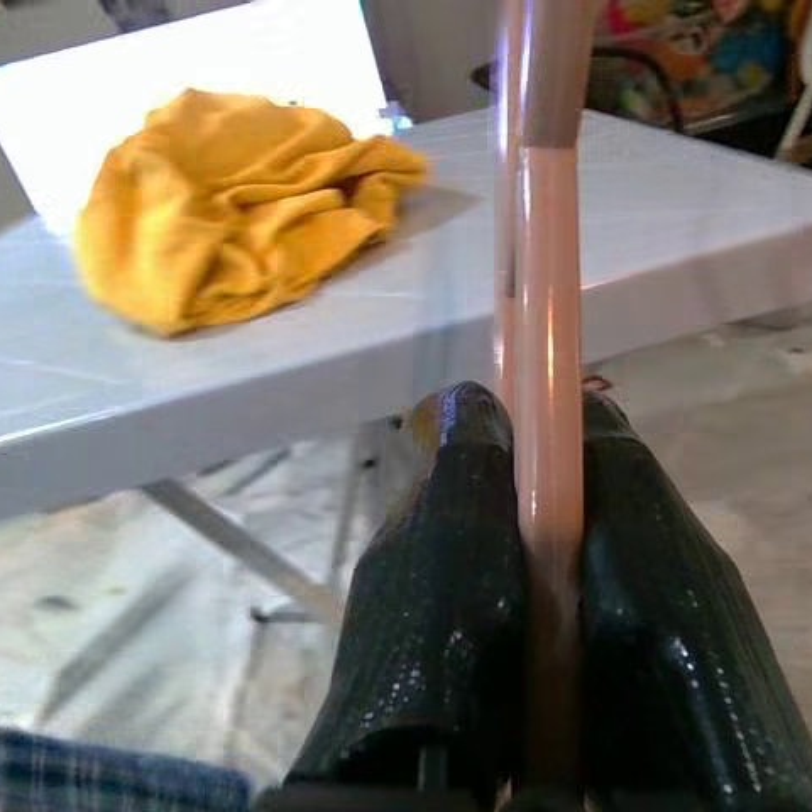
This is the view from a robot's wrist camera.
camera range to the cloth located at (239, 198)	39.1 cm.
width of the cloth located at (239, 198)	15.0 cm.
